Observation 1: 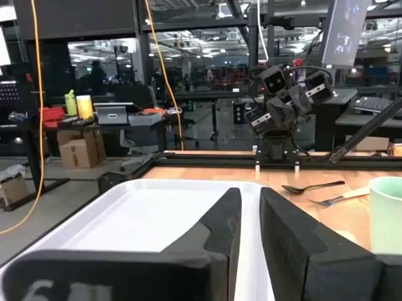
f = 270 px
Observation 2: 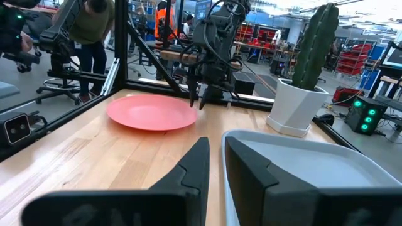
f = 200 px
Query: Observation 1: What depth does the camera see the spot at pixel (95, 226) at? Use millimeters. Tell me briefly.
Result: Approximately 501 millimetres.
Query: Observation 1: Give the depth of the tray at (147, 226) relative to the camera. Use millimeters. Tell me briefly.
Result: 492 millimetres.
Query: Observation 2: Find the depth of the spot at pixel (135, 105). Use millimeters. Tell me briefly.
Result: 633 millimetres or so.
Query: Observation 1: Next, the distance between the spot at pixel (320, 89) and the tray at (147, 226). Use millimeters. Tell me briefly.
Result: Straight line: 445 millimetres.
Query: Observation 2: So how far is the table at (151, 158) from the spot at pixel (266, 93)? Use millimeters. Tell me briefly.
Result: About 3371 millimetres.
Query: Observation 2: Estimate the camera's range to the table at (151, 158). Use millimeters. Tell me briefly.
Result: Close to 402 millimetres.
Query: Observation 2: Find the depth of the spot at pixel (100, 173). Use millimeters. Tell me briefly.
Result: 340 millimetres or so.
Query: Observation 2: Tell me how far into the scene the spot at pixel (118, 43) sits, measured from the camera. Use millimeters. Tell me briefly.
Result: Roughly 735 millimetres from the viewpoint.
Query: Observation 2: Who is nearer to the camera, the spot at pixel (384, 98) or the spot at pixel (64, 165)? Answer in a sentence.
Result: The spot at pixel (64, 165) is closer to the camera.
